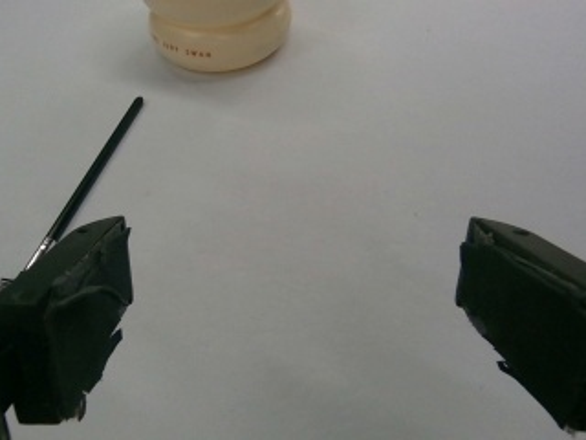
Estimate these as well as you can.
How much farther off is the point at (282, 121) than the point at (257, 325), in m?

~0.074 m

The point at (297, 26) closer than the point at (187, 233)? (Y/N)

N

What's the distance between the point at (257, 325) and the point at (282, 121), in m?

~0.129 m

